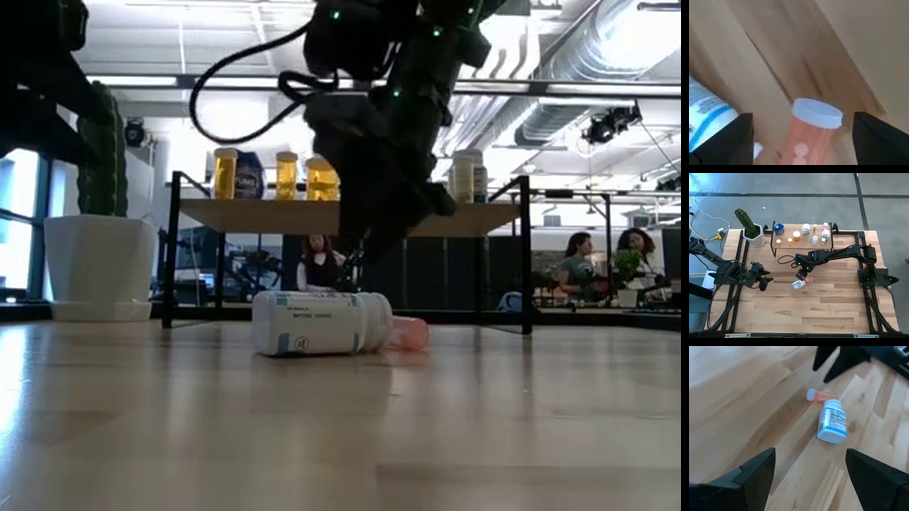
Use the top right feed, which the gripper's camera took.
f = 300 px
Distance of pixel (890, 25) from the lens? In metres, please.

Roughly 0.171 m.

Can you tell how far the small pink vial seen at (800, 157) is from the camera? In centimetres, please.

Roughly 17.0 cm.

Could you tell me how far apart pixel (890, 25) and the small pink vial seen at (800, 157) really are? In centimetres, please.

Roughly 8.8 cm.

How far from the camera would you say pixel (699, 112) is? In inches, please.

Roughly 5.9 in.

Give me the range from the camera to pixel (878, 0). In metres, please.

Roughly 0.171 m.

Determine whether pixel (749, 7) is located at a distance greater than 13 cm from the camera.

Yes.

